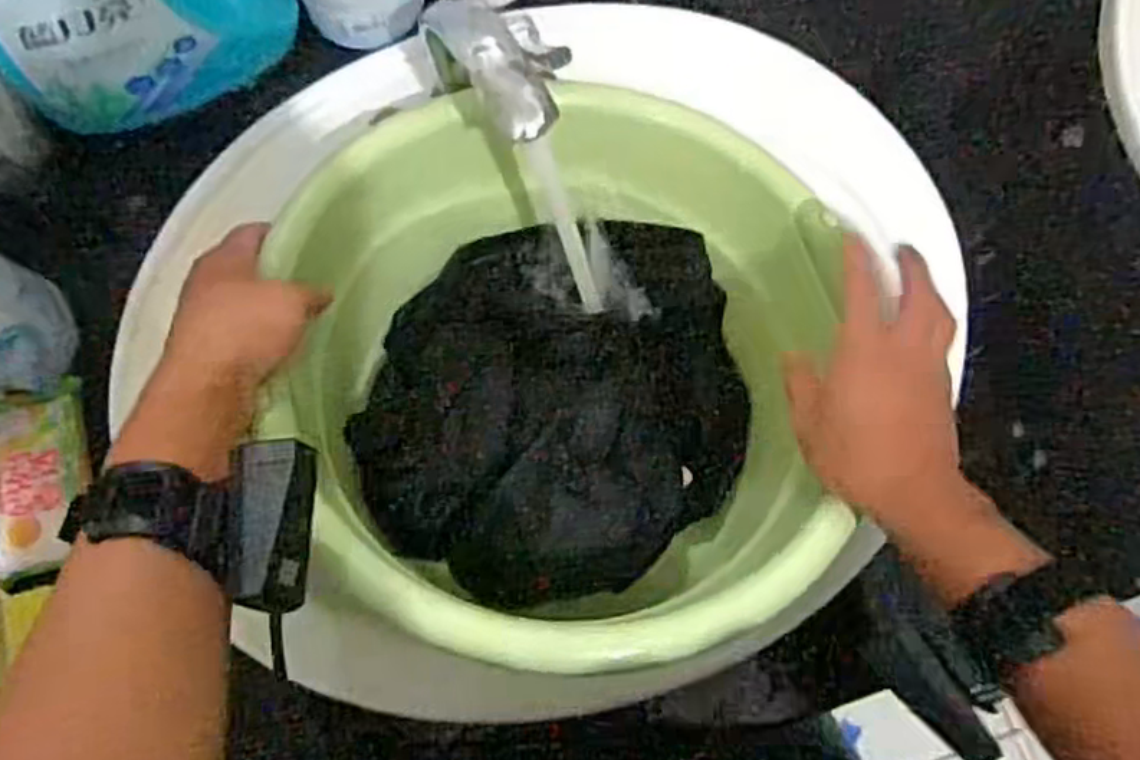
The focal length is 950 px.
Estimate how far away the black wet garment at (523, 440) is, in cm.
62.2
